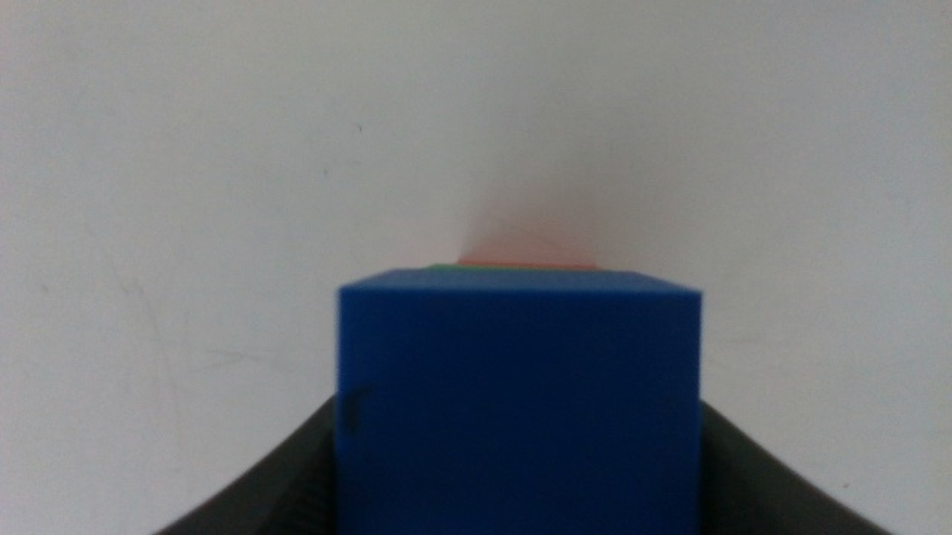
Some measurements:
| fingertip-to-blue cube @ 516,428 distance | 2 centimeters |
